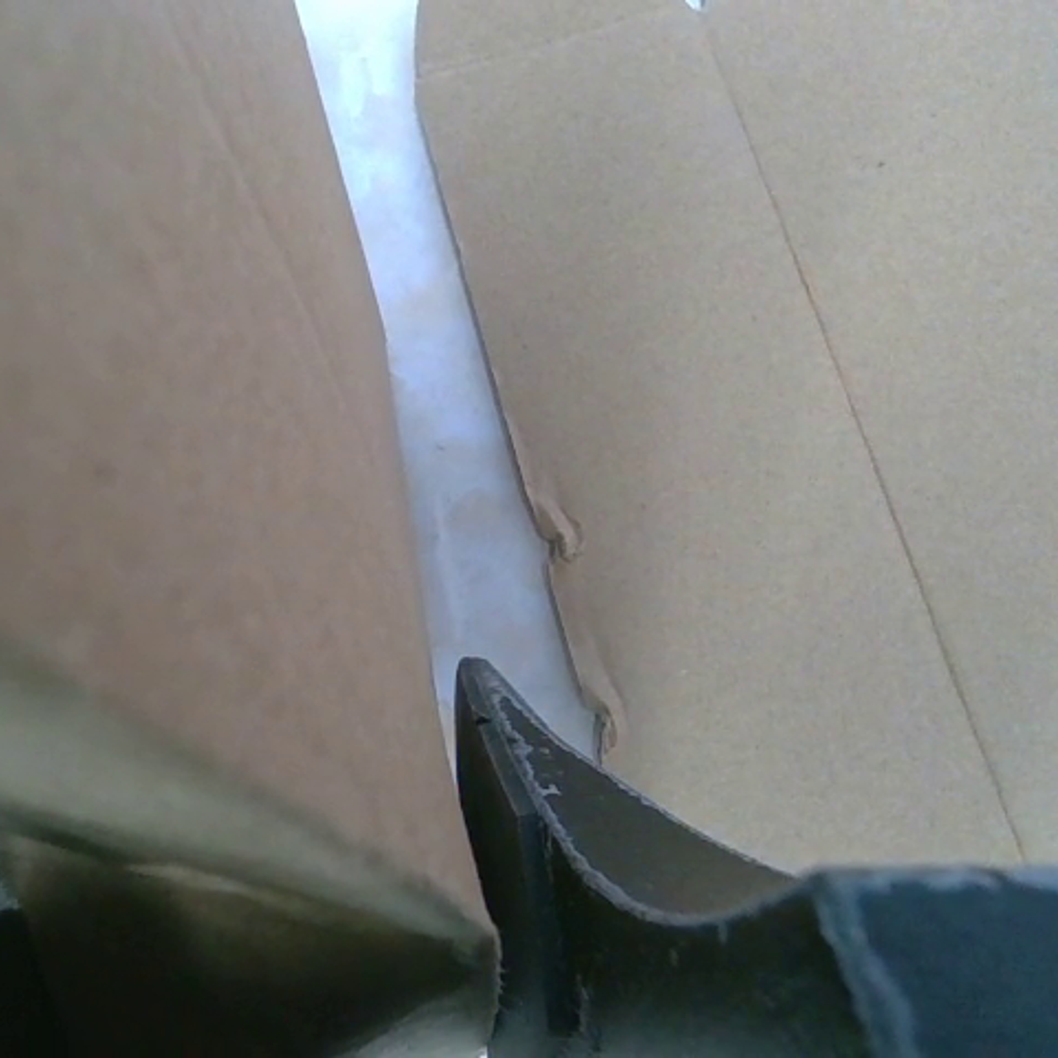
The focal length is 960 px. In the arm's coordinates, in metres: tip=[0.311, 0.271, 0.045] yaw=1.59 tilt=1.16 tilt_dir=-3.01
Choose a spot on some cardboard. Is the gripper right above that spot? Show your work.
Cardboard: pixel (898, 252)
Where the gripper would land: (369, 666)
Offset right in the image ≈ 0.093 m
Offset up in the image ≈ 0.077 m
Image right, in the arm's axes = (cos(yaw), sin(yaw)) = (cos(1.59), sin(1.59)) = (-0.019, 1.000)
Image up, in the arm's axes = (-sin(yaw), cos(yaw)) = (-1.000, -0.019)
Move = offset right × image right + offset up × image up = 0.093 × (-0.019, 1.000) + 0.077 × (-1.000, -0.019) = (-0.079, 0.092) m
Goal = tip + move = (0.311, 0.271) + (-0.079, 0.092) = (0.232, 0.363) m
Distance to move = √((-0.079)² + 0.092²) = 0.121 m
Lined up (within 0.02 m)? 0.121 ≥ 0.02, so no
